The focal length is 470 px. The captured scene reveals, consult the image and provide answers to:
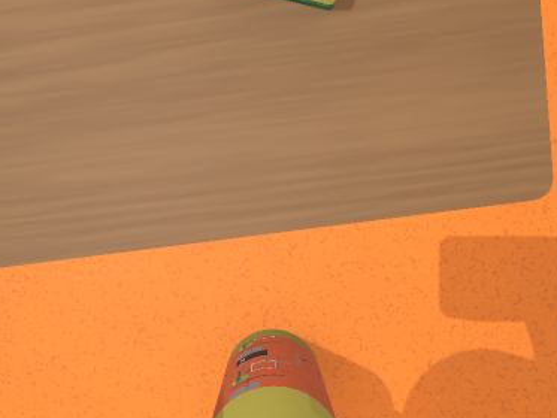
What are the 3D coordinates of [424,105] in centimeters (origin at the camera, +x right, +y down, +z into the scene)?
(8.2, -5.8, 27.4)

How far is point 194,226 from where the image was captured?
0.27 meters

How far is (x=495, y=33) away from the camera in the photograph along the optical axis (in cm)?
27.6

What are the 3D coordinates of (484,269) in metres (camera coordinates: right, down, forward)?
(0.120, 0.036, 0.274)

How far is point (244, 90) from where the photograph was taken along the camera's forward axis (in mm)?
272

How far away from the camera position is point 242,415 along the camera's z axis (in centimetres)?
16.0

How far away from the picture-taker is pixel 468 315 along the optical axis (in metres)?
0.27

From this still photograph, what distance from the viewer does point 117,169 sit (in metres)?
0.27

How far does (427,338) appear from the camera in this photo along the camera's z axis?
27.3cm

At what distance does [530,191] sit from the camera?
27.5cm

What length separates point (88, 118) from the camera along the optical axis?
0.886 ft
